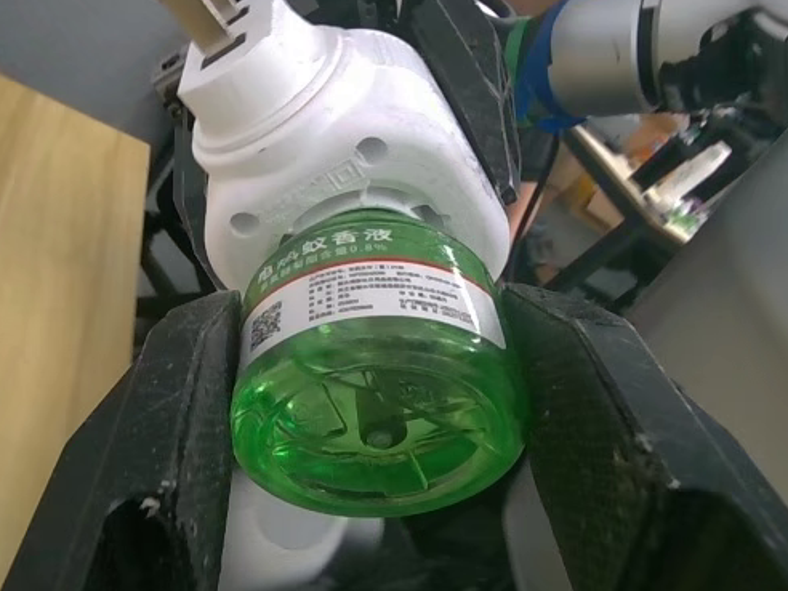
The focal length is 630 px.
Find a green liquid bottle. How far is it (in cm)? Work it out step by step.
Location: (377, 388)
Edges: (241, 363), (513, 363)
Span in pixels = 513 - 241 = 272 px
Physical span ≈ 3.6 cm
Distance = focal length · physical span / span in pixels = 630 · 3.6 / 272 = 8.3 cm
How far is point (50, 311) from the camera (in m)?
0.398
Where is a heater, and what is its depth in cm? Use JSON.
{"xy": [322, 117], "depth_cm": 10.4}
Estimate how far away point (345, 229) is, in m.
0.097
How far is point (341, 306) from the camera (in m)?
0.081
